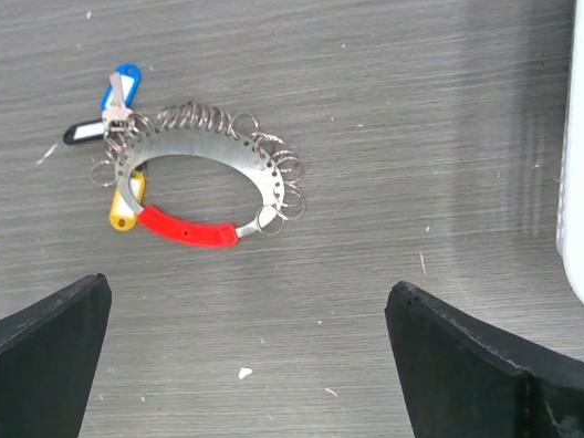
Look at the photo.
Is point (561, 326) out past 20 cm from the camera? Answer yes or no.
yes

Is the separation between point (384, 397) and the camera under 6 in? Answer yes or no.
no

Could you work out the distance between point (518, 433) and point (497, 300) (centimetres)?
28.7 cm

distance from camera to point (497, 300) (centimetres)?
34.4 cm

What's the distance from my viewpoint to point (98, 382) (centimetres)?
35.9 cm

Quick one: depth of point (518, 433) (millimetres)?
79 mm

